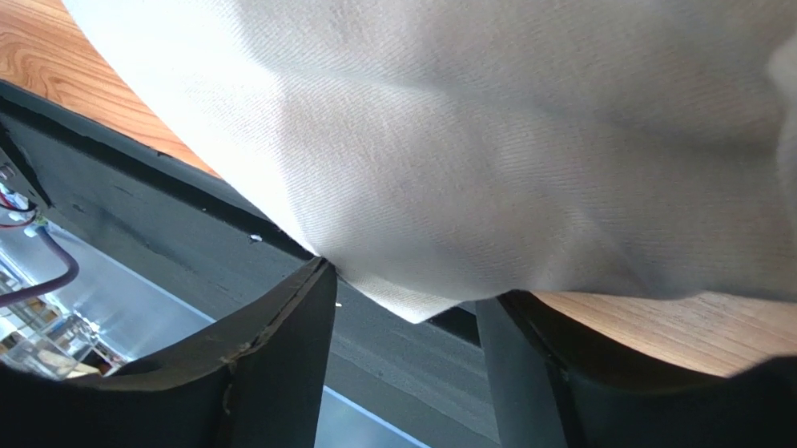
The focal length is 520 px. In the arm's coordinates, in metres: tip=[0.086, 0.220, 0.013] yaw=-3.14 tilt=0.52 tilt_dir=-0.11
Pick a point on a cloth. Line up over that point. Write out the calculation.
Cloth: pixel (573, 107)
Where the gripper would land: (409, 271)
Gap right in the picture ≈ 0.033 m
Gap up in the picture ≈ 0.071 m
Picture right, in the arm's axes = (cos(yaw), sin(yaw)) = (cos(-3.14), sin(-3.14)) = (-1.000, -0.002)
Picture up, in the arm's axes = (-sin(yaw), cos(yaw)) = (0.002, -1.000)
Move = gap right × picture right + gap up × picture up = 0.033 × (-1.000, -0.002) + 0.071 × (0.002, -1.000) = (-0.033, -0.071) m
Goal = tip + move = (0.086, 0.220) + (-0.033, -0.071) = (0.053, 0.149) m
Length of the move = √((-0.033)² + (-0.071)²) = 0.078 m
Already lined up (within 0.02 m)? 0.078 ≥ 0.02, so no
